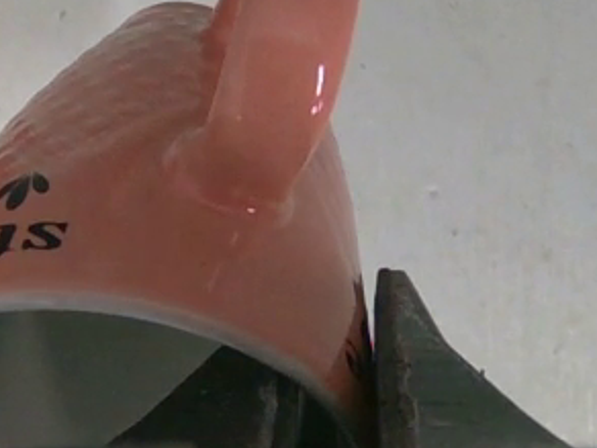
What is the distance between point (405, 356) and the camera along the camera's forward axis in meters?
0.099

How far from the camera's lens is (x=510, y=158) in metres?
0.243

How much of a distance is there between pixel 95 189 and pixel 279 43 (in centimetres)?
2.8

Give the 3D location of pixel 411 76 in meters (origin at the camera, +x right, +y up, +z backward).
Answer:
(0.030, 0.039, -0.231)

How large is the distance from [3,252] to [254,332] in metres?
0.028

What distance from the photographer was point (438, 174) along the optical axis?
245mm

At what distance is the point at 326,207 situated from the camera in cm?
11.6

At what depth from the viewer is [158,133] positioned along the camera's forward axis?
10.9 cm

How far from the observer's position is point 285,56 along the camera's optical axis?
0.090 metres

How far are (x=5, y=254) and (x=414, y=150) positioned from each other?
0.161 meters

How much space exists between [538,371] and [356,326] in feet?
0.614

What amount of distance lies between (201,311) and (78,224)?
0.057 ft

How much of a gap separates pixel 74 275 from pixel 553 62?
172mm

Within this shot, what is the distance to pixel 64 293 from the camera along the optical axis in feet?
0.295

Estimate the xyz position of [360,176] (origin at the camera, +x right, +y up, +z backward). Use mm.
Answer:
(18, 13, -245)

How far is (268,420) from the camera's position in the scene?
3.28 inches

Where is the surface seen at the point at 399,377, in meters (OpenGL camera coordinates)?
(0.011, -0.016, -0.093)

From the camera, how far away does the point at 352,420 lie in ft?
0.273
